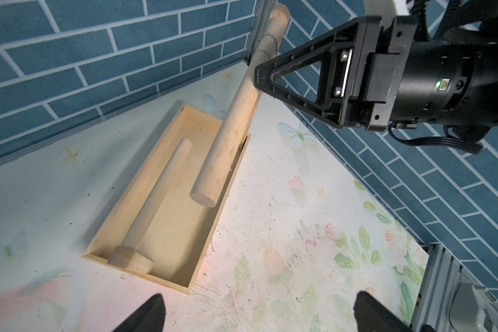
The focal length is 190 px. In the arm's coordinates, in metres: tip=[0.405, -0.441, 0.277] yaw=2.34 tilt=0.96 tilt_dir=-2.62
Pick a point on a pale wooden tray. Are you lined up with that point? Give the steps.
Pale wooden tray: pixel (176, 239)
Where the gripper would land if it went straight down: (208, 289)
Gap right in the picture ≈ -0.061 m
Gap up in the picture ≈ 0.070 m
Picture right, in the arm's axes = (cos(yaw), sin(yaw)) = (cos(2.34), sin(2.34)) = (-0.696, 0.718)
Picture up, in the arm's axes = (-sin(yaw), cos(yaw)) = (-0.718, -0.696)
Move = gap right × picture right + gap up × picture up = -0.061 × (-0.696, 0.718) + 0.070 × (-0.718, -0.696) = (-0.008, -0.093) m
New position = tip + move = (0.405, -0.441) + (-0.008, -0.093) = (0.397, -0.534) m
Length of the move = √((-0.008)² + (-0.093)²) = 0.093 m
Lined up (within 0.02 m)? 0.093 ≥ 0.02, so no
